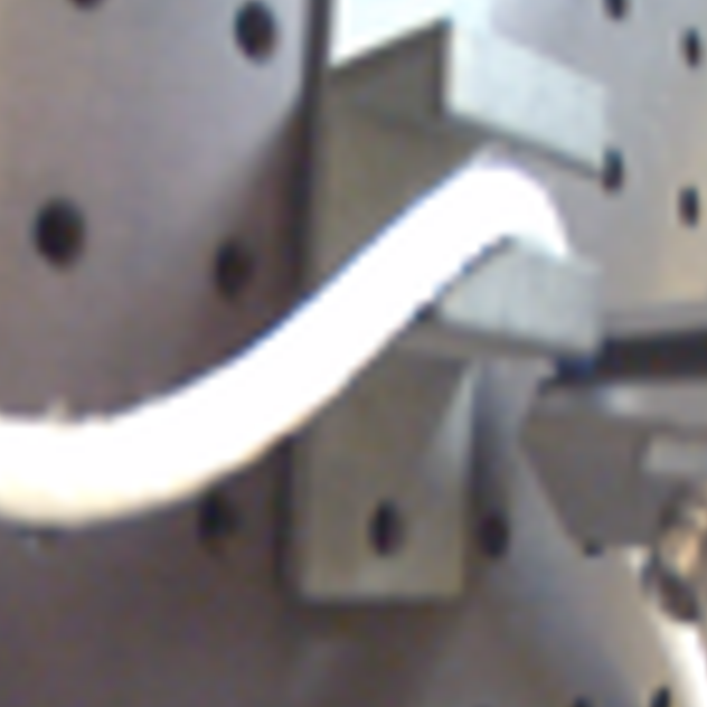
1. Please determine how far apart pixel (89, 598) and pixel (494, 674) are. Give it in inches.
Roughly 2.7 inches
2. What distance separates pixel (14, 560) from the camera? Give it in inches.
Roughly 4.4 inches
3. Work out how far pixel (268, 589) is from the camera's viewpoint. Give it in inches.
Roughly 5.2 inches
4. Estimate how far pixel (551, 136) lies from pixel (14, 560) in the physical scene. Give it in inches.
Roughly 3.0 inches
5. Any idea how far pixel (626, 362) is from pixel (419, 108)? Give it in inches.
Roughly 1.6 inches
